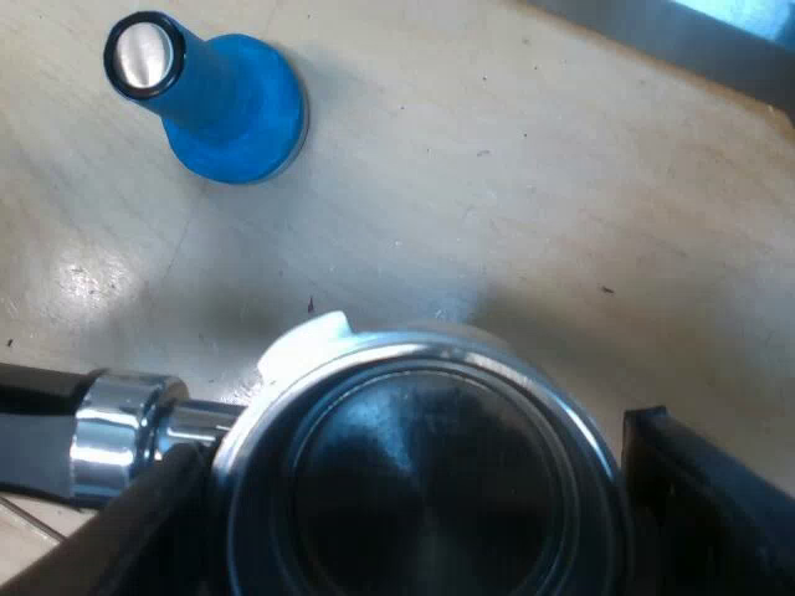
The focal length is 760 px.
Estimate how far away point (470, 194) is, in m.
0.262
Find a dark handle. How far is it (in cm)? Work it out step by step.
Position in the image: (40, 400)
Edges: (40, 495), (50, 370)
Size in pixels = √((50 − 40)² + (495 − 370)²) = 125 px
True size ≈ 2.3 cm
Distance from the camera = focal length × true size ÷ size in pixels = 760 × 2.3 ÷ 125 = 14.0 cm
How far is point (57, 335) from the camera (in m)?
0.288
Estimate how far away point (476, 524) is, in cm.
12.2
